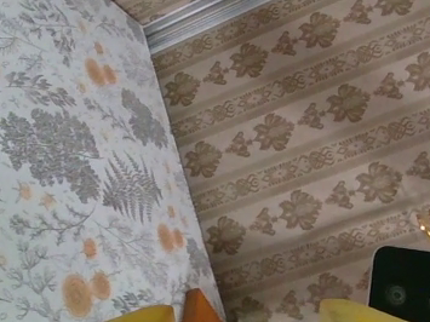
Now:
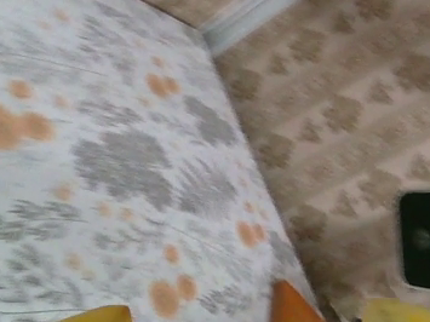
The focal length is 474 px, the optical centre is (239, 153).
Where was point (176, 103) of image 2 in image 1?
[112, 94]
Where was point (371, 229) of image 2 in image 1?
[286, 247]
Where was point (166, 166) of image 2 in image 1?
[95, 156]
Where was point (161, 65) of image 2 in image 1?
[102, 52]
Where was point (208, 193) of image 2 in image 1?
[134, 190]
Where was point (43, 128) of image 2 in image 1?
out of view
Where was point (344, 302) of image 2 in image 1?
[251, 318]
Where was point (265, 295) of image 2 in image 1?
[178, 303]
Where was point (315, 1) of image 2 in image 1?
[261, 18]
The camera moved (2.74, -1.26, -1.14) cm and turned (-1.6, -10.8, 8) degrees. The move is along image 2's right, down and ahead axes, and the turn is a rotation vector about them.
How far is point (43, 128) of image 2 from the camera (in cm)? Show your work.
Match in image 1: out of view, so can't triangulate
Depth by eye: about 43.5 cm
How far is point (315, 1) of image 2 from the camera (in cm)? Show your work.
Match in image 1: (261, 18)
Lens distortion: small
With the camera's turn undone = (261, 18) rotated by (1.6, 10.8, -8) degrees = (332, -8)
Parallax in x = 332 - 315 = 17 px
Pixels from centre = 332 - 239 = 93 px
Depth = (focal length * move right - pixels from centre * move ahead) / parallax = (474 * 2.74 - 93 * (-1.14)) / 17 = (1298.76 - (-106.02)) / 17 = 1404.78 / 17 = 82.6 cm
